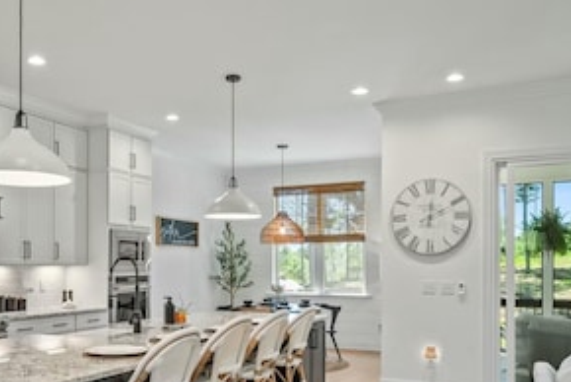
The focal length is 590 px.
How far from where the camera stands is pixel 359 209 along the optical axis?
8.74 meters

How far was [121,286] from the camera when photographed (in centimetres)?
599

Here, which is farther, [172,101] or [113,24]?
[172,101]

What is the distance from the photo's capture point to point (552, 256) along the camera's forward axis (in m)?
5.36

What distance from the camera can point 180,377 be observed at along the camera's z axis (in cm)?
263

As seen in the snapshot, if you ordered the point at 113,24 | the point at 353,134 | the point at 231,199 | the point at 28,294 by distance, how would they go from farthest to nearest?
the point at 353,134 > the point at 28,294 > the point at 231,199 > the point at 113,24

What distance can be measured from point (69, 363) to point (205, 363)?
89 centimetres

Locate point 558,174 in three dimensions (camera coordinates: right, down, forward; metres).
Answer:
(2.31, -0.11, 5.40)

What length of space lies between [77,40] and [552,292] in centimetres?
436

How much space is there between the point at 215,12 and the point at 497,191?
3102 millimetres

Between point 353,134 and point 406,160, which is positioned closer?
point 406,160

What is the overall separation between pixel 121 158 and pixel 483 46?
11.9 feet

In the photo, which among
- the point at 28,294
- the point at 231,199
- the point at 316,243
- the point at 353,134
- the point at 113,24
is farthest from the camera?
the point at 316,243

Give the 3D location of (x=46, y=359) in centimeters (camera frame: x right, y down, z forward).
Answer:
(-108, 76, 253)

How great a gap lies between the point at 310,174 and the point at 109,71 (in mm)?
4763

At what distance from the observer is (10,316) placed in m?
4.61

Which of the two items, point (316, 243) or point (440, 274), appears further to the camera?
point (316, 243)

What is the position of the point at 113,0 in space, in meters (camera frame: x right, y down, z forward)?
(-1.01, -1.09, 3.52)

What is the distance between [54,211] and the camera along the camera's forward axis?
18.3ft

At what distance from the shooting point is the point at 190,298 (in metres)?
8.36

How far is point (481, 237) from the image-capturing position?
17.8 feet

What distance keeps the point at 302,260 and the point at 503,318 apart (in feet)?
13.4

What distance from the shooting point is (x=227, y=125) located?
21.7 feet
